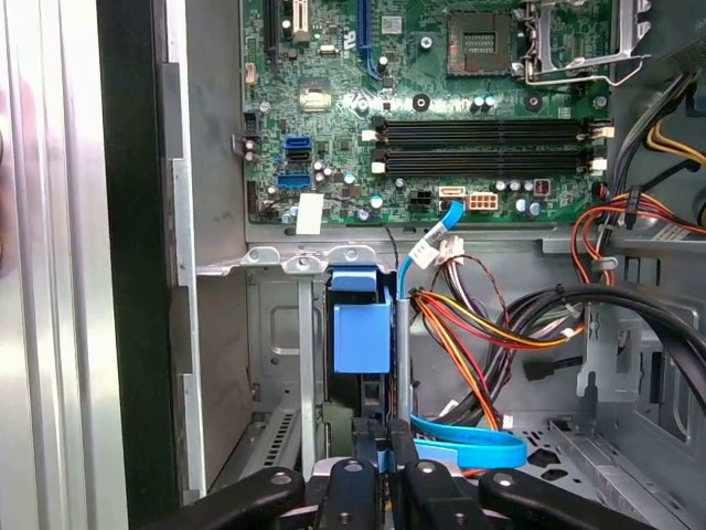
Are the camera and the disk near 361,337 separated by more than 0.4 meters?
no
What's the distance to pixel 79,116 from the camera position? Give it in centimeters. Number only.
31.9
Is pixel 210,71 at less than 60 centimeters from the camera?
yes
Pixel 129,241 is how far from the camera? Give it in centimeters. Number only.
14.8
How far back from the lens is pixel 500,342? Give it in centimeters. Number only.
24.5
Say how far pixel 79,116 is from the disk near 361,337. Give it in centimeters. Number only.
29.2
